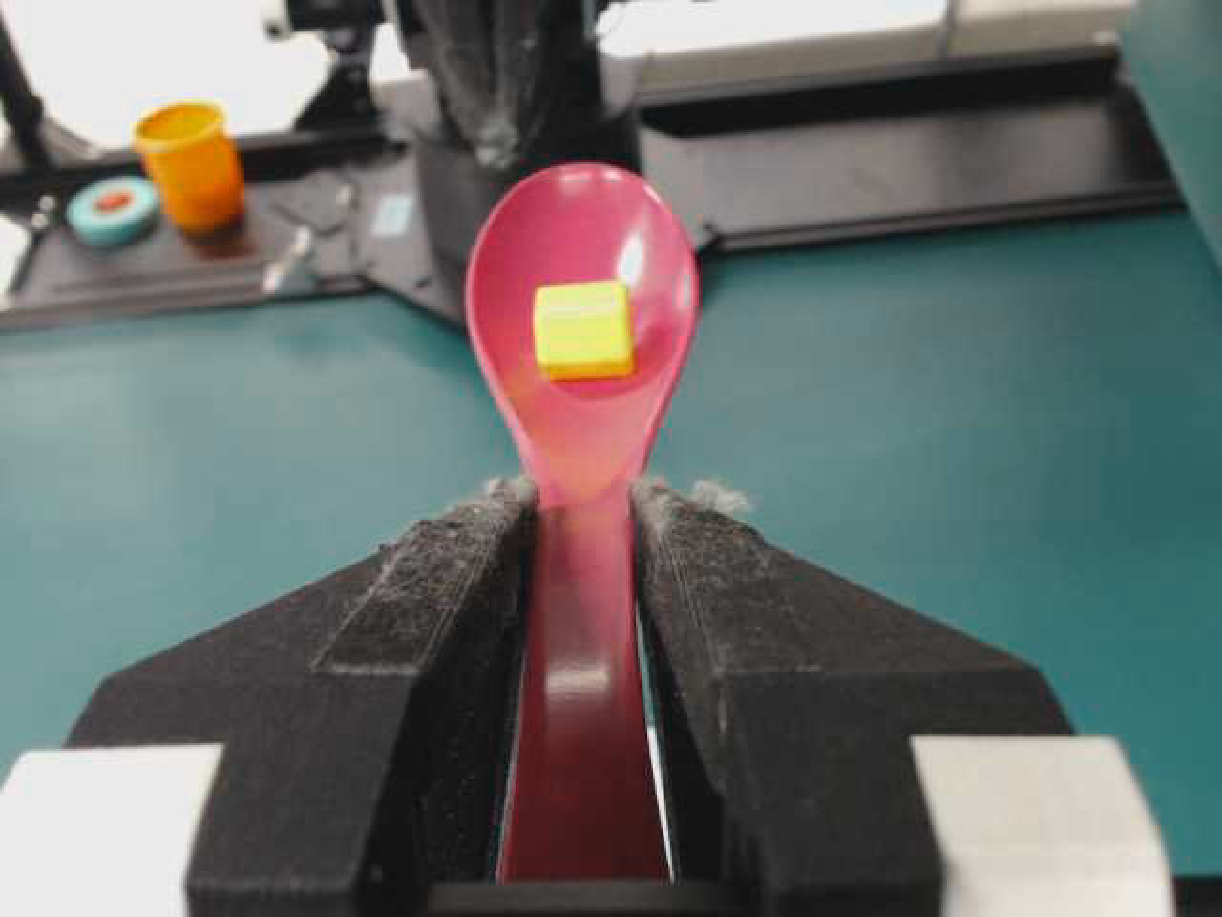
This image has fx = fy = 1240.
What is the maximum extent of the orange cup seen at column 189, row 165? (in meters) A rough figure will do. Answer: 0.08 m
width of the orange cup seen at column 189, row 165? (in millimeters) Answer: 53 mm
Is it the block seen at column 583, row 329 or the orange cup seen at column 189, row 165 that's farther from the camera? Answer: the orange cup
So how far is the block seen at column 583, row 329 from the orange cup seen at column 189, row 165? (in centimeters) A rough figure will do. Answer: 64 cm
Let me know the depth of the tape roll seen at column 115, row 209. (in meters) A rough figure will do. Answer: 0.80 m
